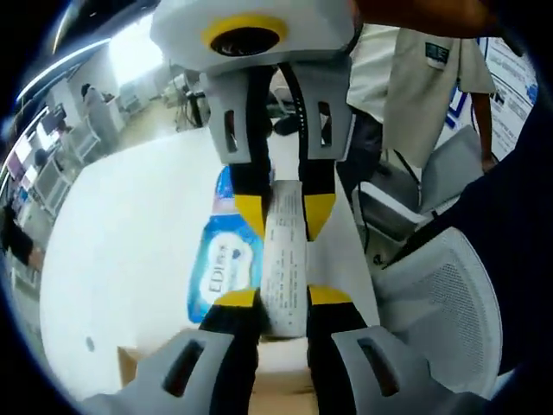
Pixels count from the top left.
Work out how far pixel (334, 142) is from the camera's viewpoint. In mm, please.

around 96 mm

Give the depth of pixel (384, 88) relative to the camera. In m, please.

around 0.395 m

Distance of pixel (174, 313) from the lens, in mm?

around 216 mm

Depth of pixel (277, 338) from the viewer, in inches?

around 3.3 in

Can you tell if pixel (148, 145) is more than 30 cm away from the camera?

yep

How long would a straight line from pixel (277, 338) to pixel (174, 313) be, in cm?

around 23.8 cm

